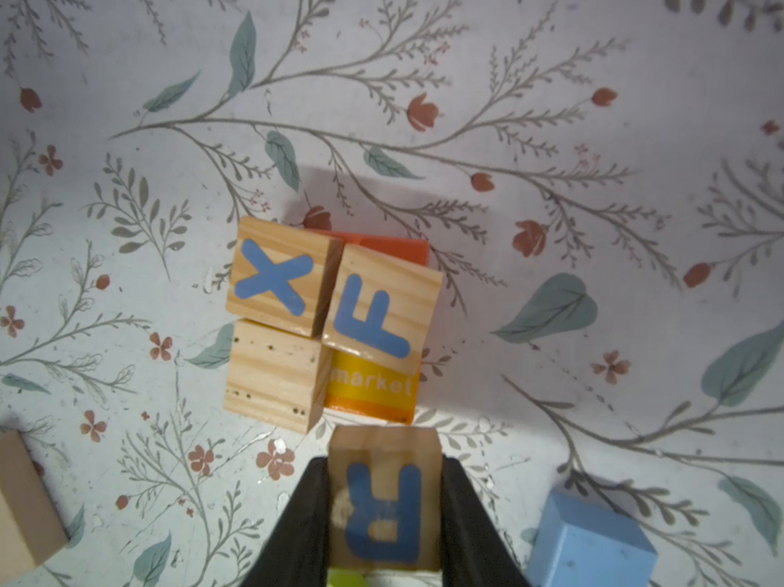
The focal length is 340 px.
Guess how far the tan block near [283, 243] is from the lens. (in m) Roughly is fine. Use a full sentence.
The camera sees the tan block near [283, 243] at a depth of 0.10 meters.
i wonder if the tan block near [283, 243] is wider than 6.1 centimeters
No
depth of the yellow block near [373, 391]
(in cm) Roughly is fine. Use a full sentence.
The camera is separated from the yellow block near [373, 391] by 12 centimeters.
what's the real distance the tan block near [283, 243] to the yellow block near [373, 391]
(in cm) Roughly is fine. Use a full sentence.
A straight line from the tan block near [283, 243] to the yellow block near [373, 391] would be 5 centimeters long.
